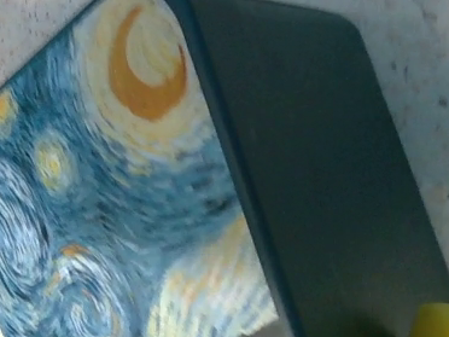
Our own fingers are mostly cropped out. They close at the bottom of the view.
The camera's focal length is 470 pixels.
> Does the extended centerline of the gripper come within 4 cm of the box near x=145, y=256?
yes
